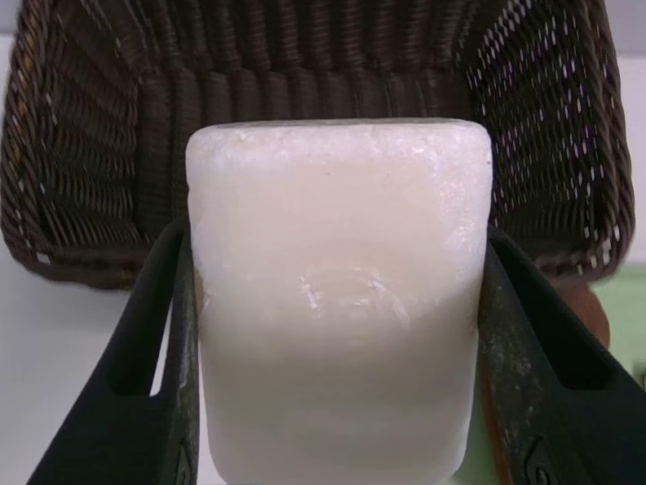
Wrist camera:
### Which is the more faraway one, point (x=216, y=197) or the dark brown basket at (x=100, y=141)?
the dark brown basket at (x=100, y=141)

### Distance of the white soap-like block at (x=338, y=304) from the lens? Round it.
11cm

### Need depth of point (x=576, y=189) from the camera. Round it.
28cm

